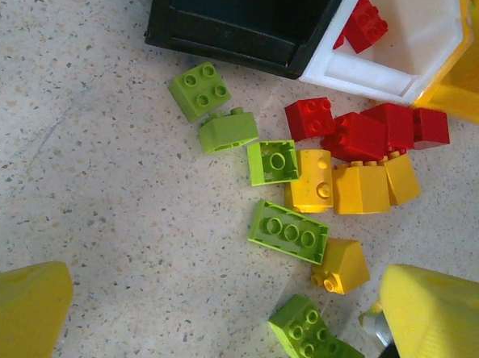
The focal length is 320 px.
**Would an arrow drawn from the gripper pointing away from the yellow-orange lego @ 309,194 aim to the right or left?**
Left.

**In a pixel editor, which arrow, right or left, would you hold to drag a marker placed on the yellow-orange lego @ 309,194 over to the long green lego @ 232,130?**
Left.

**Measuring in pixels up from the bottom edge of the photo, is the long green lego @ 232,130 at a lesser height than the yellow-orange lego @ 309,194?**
No.

